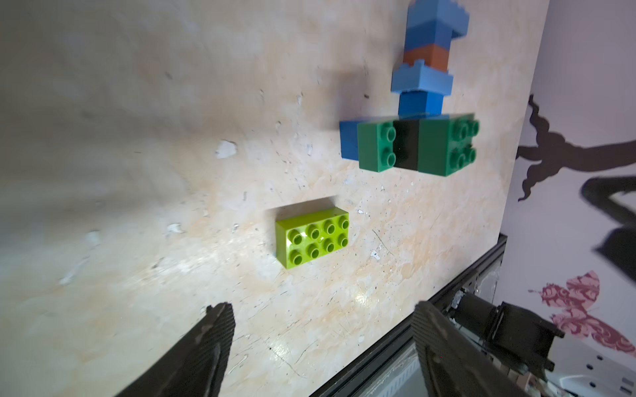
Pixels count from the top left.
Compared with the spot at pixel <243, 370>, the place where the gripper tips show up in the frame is higher.
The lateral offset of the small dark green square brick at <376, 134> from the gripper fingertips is 37 mm to the right.
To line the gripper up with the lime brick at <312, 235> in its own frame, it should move 6 mm to the left and 23 mm down.
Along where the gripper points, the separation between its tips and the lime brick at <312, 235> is 83 mm.
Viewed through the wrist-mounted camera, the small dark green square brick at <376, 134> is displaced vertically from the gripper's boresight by 53 mm up.
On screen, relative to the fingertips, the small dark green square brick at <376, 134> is higher.
